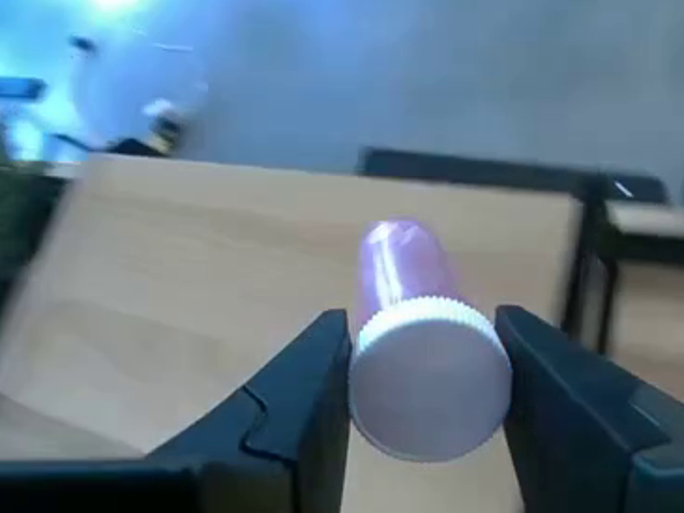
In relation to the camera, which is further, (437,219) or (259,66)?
(259,66)

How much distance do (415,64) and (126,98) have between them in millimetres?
1029

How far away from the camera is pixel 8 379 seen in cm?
45.7

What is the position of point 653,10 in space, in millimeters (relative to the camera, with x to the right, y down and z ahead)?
(736, -583, 1368)

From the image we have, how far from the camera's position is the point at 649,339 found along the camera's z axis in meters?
0.418

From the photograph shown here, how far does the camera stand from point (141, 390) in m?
0.401

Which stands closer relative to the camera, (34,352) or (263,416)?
(263,416)

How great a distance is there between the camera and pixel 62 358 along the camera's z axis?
0.440 metres

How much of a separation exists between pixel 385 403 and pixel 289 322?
11.00 inches

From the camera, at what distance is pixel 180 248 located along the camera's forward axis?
1.403 ft

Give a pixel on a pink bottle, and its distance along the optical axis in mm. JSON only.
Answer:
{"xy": [418, 351], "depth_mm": 91}

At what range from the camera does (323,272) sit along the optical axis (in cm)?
37.0

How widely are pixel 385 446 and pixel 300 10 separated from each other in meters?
1.935

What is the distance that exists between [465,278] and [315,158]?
1.359 m

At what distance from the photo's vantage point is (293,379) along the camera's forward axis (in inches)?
3.05

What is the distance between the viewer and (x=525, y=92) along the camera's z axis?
1.443 m

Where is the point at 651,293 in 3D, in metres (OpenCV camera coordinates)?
(0.223, 0.026, 0.427)

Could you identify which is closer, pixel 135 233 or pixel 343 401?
pixel 343 401
